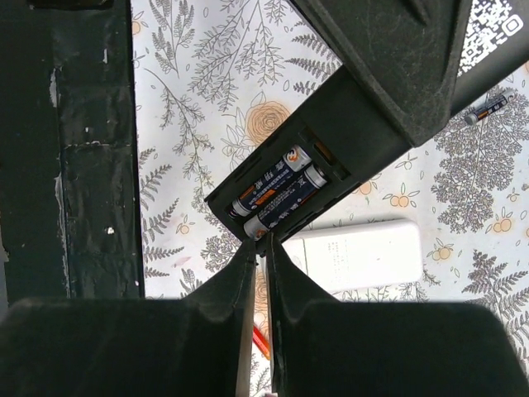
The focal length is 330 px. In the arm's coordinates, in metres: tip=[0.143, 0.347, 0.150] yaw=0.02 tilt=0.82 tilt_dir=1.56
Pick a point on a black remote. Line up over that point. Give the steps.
Black remote: at (347, 153)
Spot straight below the gripper: (261, 243)
Error right in the image ≈ 0.031 m
Error up in the image ≈ 0.037 m
Image right, in the arm's axes = (cos(yaw), sin(yaw)) = (cos(0.02), sin(0.02)) = (1.000, 0.020)
Image up, in the arm's axes = (-sin(yaw), cos(yaw)) = (-0.020, 1.000)
Move = error right × image right + error up × image up = 0.031 × (1.000, 0.020) + 0.037 × (-0.020, 1.000) = (0.030, 0.038) m
New position = tip + move = (0.143, 0.347) + (0.030, 0.038) = (0.173, 0.385) m
Distance to move = √(0.030² + 0.038²) = 0.048 m
Already lined up (within 0.02 m)? 0.048 ≥ 0.02, so no
